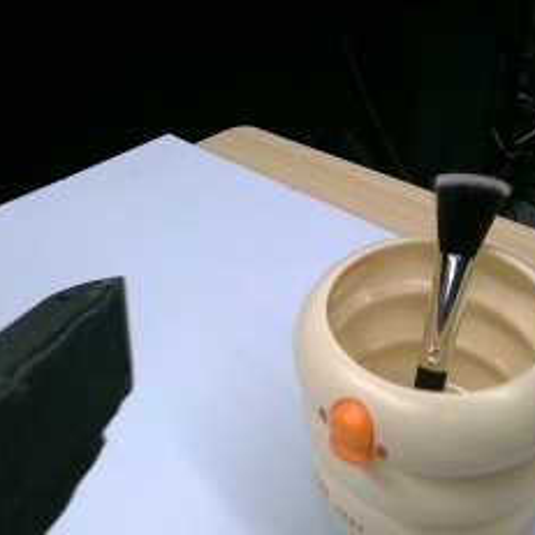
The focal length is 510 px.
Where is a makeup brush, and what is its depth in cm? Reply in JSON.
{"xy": [455, 276], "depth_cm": 19.4}
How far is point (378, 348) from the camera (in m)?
0.241
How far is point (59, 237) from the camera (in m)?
0.416
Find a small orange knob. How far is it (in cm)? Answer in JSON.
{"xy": [350, 429], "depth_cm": 15.3}
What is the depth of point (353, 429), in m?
0.152
